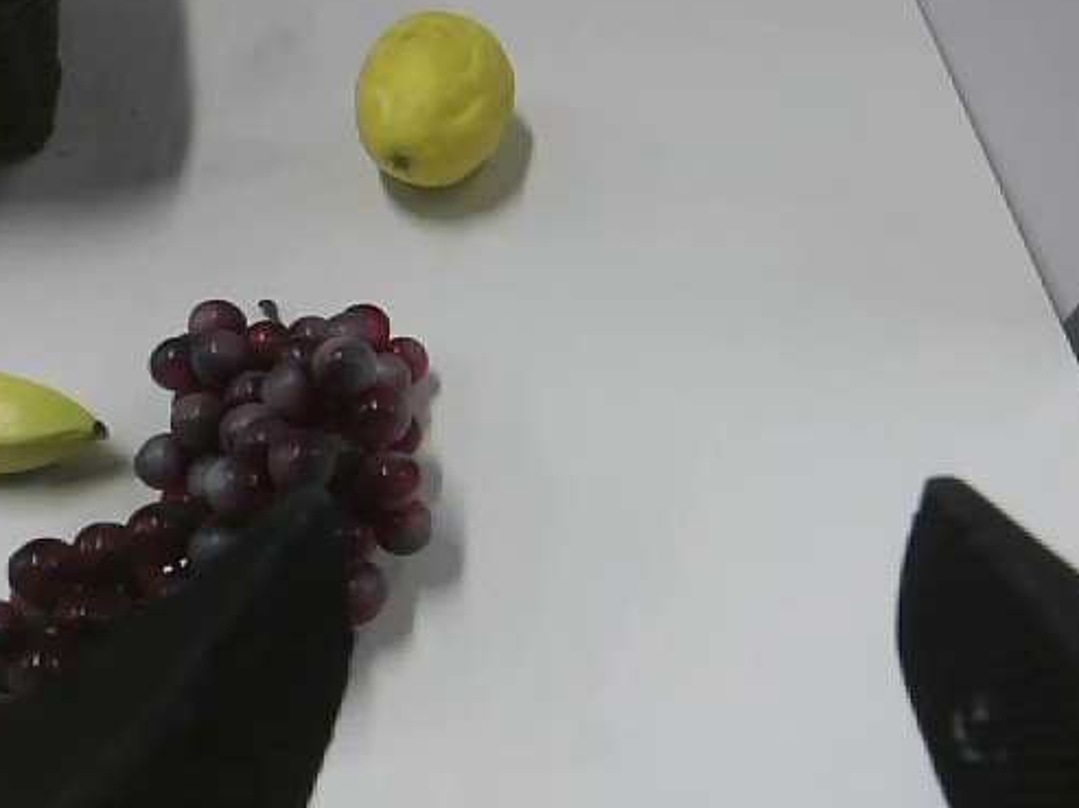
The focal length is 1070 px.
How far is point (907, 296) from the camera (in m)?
0.445
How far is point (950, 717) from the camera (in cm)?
10.8
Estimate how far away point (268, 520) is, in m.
0.108
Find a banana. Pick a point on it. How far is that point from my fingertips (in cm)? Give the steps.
Where the fingertips would meet: at (633, 572), depth ≈ 12.1 cm
Banana: at (5, 421), depth ≈ 33.0 cm
Ahead = object depth − fingertip depth = 33.0 − 12.1 = 20.9 cm
Right of the fingertips ≈ -19.3 cm
Down from the fingertips ≈ -0.3 cm
Total distance = √(ahead² + right² + down²) = √(20.9² + (-19.3)² + (-0.3)²) = 28.4 cm
